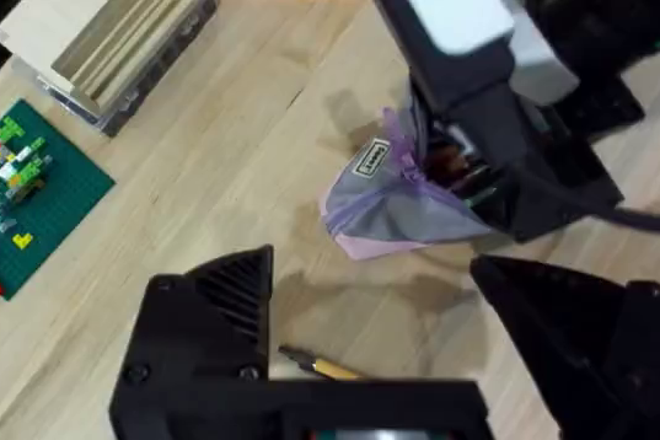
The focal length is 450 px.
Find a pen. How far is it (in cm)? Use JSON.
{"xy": [310, 361], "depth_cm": 39.6}
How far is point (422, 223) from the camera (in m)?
0.367
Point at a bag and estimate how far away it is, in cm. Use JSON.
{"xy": [390, 213], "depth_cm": 35.8}
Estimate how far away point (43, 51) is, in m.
0.410
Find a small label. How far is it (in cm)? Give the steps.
Pixel: (370, 162)
Edge pixels: (361, 176), (384, 141)
Size in the image = sqrt((384 - 361)^2 + (176 - 141)^2) = 42 px
Actual size: about 3.6 cm
Distance = focal length * actual size / size in the image = 450 * 3.6 / 42 = 38.6 cm
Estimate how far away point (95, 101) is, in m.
0.440
